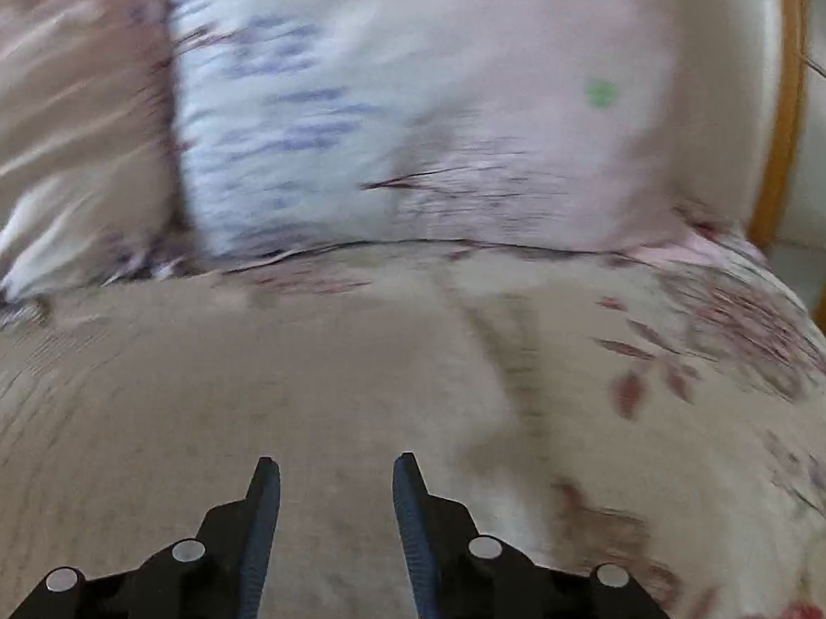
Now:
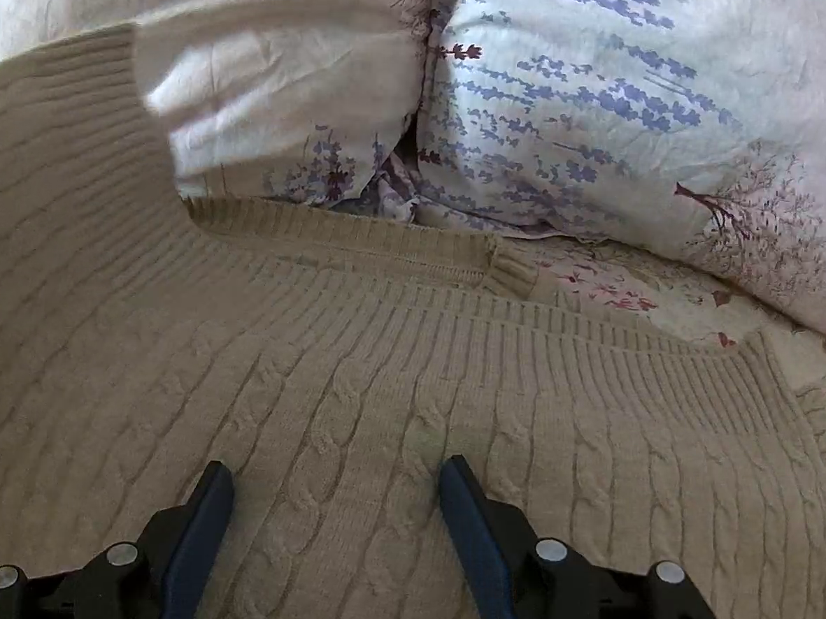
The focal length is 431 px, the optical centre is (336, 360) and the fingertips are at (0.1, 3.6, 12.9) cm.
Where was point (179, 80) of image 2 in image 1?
[16, 219]
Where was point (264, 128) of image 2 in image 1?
[71, 239]
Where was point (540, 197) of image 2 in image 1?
[261, 231]
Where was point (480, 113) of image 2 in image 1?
[203, 186]
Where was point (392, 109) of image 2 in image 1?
[149, 201]
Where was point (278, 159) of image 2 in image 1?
[83, 257]
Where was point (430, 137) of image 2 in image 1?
[183, 212]
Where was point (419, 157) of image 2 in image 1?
[178, 228]
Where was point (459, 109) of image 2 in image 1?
[189, 188]
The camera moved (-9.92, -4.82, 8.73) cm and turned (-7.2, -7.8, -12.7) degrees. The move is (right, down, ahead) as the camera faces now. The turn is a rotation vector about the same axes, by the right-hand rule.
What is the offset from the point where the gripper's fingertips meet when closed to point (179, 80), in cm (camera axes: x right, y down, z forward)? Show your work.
In image 1: (16, 219)
Lens distortion: too large to triangulate
Depth by eye ≈ 18.1 cm
Right of the camera ≈ -8.3 cm
Down from the camera ≈ -14.8 cm
Offset = (right, down, depth) − fingertips = (-8.3, -14.8, 18.1) − (0.1, 3.6, 12.9) = (-8.4, -18.4, 5.2) cm
If I closed now, would that point be between the fingertips? no
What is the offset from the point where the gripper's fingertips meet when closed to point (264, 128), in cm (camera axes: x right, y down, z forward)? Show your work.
In image 1: (71, 239)
Lens distortion: too large to triangulate
Depth by eye ≈ 19.1 cm
Right of the camera ≈ -3.6 cm
Down from the camera ≈ -11.6 cm
Offset = (right, down, depth) − fingertips = (-3.6, -11.6, 19.1) − (0.1, 3.6, 12.9) = (-3.7, -15.2, 6.2) cm
If I closed now, would that point be between the fingertips? no
